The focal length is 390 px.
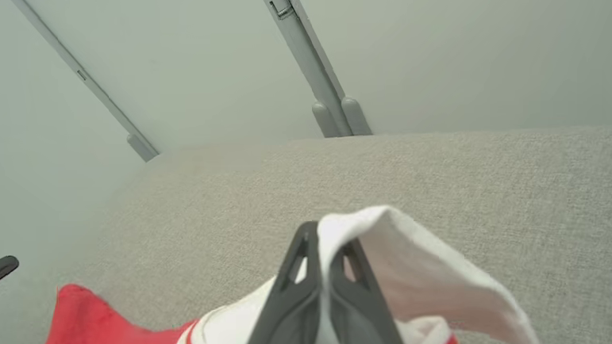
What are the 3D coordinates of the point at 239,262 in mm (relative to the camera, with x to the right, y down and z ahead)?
(-52, 72, 304)

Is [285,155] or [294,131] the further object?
[294,131]

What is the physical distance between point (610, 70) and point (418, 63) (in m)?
0.23

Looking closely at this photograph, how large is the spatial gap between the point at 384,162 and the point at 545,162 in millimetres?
116

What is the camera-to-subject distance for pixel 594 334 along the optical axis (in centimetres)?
15.6

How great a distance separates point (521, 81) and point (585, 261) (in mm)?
397

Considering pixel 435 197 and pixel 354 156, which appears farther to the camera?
pixel 354 156

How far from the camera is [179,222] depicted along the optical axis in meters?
0.41

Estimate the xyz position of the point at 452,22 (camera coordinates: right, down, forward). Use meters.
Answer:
(0.189, -0.193, 0.515)

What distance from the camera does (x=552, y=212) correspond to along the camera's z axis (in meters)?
0.21

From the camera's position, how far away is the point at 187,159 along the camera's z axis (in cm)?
52.7

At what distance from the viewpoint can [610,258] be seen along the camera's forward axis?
177 millimetres

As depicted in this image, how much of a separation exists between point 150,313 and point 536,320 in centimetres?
27.7

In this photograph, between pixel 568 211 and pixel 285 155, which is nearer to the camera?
pixel 568 211

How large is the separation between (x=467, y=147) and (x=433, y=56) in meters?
0.32

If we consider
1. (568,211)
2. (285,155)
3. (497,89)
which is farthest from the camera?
(497,89)

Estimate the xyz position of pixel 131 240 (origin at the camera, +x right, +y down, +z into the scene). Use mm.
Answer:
(-194, 77, 433)

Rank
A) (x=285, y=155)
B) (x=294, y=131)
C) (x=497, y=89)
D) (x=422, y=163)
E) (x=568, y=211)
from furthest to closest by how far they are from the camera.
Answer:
(x=294, y=131) → (x=497, y=89) → (x=285, y=155) → (x=422, y=163) → (x=568, y=211)

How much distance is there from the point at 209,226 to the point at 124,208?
0.20 meters

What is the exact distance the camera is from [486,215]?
23.0 centimetres

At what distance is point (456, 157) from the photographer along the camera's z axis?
285 millimetres

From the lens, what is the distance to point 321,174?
0.35 m

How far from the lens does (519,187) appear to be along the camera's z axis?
23.6cm
